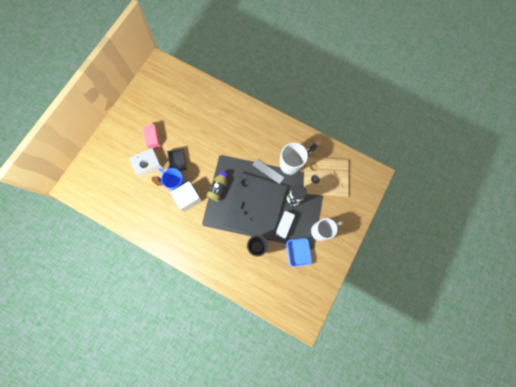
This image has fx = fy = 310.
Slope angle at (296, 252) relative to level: 0 deg
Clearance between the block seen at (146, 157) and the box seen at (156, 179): 1.5 in
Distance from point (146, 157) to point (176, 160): 4.3 in
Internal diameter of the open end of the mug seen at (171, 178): 2.7 in
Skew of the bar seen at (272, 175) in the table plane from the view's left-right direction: 36 deg
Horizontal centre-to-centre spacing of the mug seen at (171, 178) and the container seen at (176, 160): 3.5 in
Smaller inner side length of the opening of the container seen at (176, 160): 2.0 in
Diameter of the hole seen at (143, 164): 1.4 in
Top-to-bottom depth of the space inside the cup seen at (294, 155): 3.9 in
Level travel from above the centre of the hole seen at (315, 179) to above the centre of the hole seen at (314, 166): 1.9 in
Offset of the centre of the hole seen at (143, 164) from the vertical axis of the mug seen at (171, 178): 5.0 in
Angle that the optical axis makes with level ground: 77 deg
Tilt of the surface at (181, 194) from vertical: 90 deg
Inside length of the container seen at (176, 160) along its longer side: 2.8 in
